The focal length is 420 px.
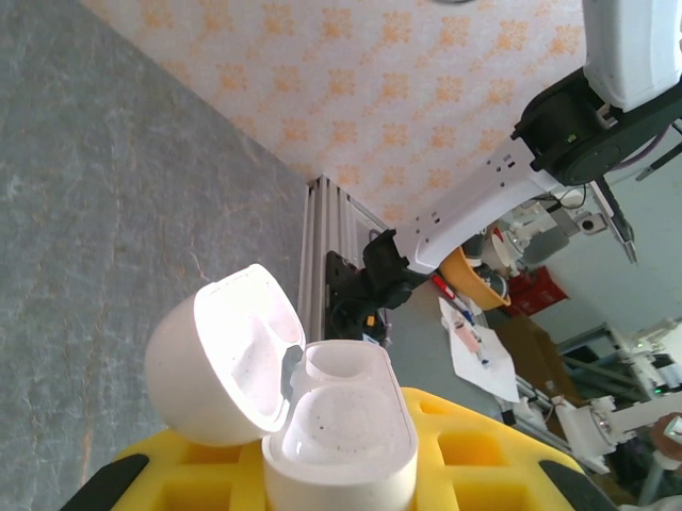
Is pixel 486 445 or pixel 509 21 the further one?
pixel 509 21

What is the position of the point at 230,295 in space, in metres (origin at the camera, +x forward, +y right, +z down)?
(0.074, -0.018, 0.007)

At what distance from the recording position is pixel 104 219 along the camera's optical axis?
0.42 m

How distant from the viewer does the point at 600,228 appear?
0.92 m

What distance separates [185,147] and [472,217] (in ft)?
1.28

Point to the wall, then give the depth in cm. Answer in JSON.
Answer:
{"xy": [320, 85], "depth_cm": 72.2}

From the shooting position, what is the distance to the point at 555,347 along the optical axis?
328.8cm

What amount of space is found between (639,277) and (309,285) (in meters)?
3.35

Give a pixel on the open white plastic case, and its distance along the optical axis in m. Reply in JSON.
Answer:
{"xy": [341, 421], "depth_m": 0.063}

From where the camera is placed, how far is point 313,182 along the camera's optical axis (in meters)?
0.86

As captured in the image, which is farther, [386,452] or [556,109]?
[556,109]

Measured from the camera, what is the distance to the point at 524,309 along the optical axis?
3.59 metres

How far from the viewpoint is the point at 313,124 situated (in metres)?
0.77

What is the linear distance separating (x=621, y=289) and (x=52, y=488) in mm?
3717

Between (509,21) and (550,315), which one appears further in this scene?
(550,315)

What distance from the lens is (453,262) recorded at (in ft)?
3.13

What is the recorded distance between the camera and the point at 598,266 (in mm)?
3230

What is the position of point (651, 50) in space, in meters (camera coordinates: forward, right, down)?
(0.334, 0.254, -0.166)

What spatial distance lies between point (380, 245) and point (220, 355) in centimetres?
51.1
